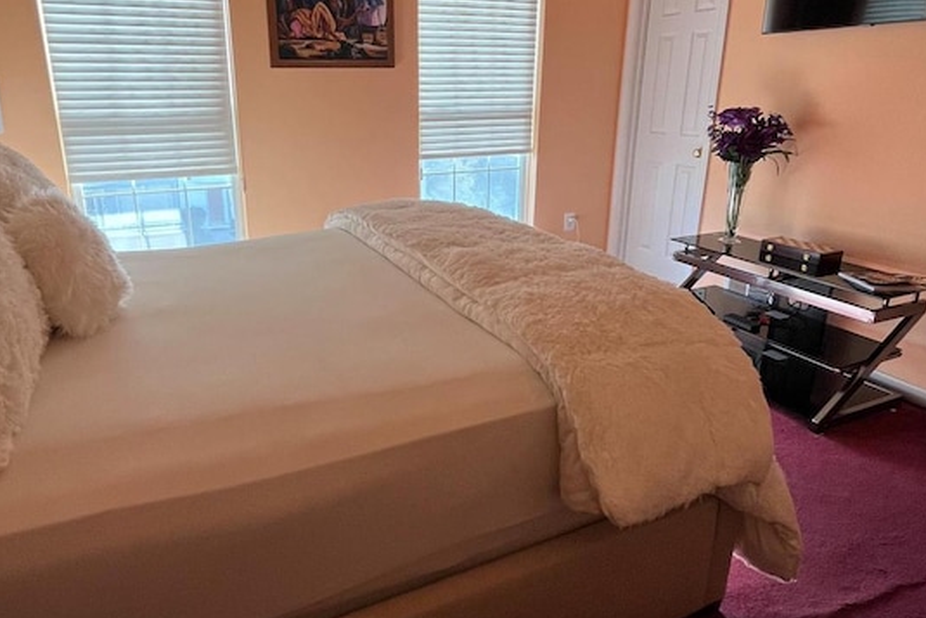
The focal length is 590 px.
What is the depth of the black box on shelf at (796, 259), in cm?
252.0
